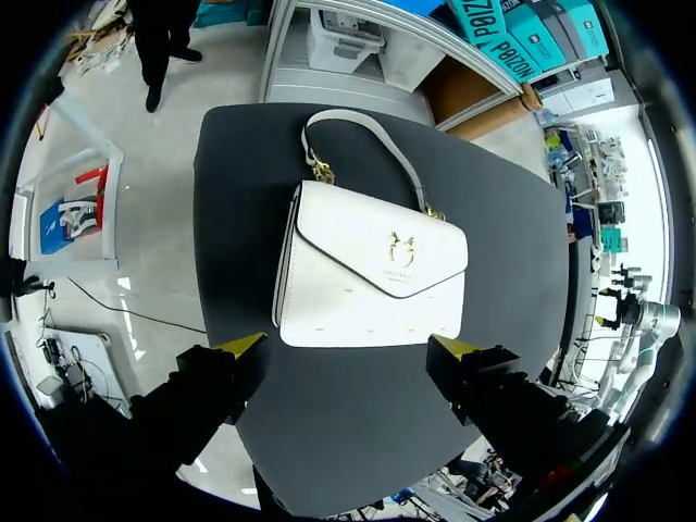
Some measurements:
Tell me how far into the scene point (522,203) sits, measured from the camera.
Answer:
0.42 metres
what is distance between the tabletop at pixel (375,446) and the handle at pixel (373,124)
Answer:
0.45 metres
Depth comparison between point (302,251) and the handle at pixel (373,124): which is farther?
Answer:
the handle at pixel (373,124)
